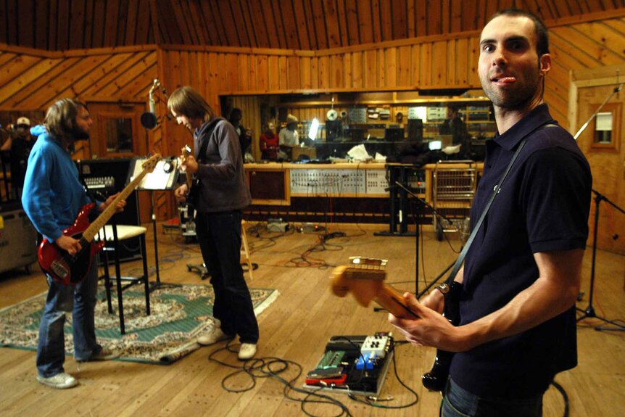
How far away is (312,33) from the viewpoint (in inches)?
356

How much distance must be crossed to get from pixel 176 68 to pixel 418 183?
487cm

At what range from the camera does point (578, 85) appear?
6133mm

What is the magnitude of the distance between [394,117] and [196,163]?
18.6 feet

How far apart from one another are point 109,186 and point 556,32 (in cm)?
667

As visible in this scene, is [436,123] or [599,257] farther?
[436,123]

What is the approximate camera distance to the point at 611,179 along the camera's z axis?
593 cm

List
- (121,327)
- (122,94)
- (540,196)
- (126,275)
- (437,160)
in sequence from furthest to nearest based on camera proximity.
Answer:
(122,94) → (437,160) → (126,275) → (121,327) → (540,196)

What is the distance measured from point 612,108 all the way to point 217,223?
4970 millimetres

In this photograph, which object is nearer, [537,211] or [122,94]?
[537,211]

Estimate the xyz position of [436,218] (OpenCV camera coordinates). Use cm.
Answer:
(168, 14, 682)

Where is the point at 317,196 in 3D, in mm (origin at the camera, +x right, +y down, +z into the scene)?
(88, -187, 8078)

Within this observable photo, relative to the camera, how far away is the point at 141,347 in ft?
12.1

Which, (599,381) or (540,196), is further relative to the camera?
(599,381)

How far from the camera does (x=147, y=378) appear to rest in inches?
127

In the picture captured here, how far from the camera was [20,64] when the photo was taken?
862cm

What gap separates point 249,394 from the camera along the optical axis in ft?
9.87

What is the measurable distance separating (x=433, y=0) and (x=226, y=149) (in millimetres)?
6241

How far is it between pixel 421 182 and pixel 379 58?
2.80 metres

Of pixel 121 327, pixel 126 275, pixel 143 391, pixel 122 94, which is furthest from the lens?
pixel 122 94

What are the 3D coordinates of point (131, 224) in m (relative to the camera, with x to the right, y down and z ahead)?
(-2.20, 0.19, 6.09)

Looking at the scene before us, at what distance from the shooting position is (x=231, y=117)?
8.95 m

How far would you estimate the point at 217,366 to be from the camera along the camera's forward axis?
337cm
